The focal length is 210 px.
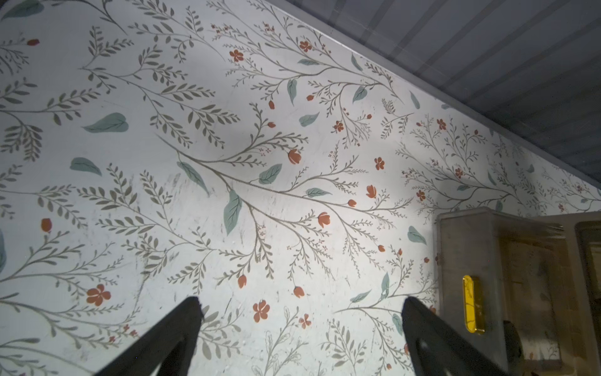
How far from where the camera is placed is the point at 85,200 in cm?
17.1

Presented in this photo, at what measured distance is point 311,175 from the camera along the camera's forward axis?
0.240m

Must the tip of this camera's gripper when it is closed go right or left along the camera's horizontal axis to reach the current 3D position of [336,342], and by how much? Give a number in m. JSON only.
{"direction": "right", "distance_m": 0.036}

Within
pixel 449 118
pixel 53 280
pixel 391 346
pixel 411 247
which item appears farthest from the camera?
pixel 449 118

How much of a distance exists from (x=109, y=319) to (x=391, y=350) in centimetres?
26.4

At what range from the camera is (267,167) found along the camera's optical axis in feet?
0.740

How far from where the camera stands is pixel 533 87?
0.336m

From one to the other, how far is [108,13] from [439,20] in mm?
389

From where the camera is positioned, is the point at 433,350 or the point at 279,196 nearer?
the point at 433,350

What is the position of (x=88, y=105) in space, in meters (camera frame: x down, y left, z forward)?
(-0.068, 0.186, 0.185)

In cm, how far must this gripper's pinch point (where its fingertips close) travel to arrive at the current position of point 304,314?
13.0

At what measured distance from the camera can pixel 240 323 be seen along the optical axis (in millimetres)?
188

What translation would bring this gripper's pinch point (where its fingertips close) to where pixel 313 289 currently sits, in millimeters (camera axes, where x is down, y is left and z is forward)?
(46, -13, 120)

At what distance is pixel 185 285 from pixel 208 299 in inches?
0.90

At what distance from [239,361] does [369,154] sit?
0.814 ft

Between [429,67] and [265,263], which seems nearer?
[265,263]

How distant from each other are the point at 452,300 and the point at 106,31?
450 mm

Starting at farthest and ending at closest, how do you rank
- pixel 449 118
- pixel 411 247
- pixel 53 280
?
pixel 449 118 > pixel 411 247 > pixel 53 280

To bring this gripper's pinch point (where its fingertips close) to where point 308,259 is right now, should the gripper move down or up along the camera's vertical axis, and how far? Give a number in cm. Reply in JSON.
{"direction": "down", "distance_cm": 2.0}

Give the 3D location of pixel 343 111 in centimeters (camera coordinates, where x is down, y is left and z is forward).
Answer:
(-9.3, -5.6, 27.4)

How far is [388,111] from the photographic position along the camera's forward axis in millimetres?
299

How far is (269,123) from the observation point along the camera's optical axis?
0.776 feet

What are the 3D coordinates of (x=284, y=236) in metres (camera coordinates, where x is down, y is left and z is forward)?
(0.047, 0.017, 0.216)

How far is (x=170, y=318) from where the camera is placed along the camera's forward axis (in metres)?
0.078

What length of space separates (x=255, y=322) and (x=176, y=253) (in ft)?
0.299

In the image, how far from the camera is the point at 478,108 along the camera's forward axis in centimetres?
39.6

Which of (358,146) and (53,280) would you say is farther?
(358,146)
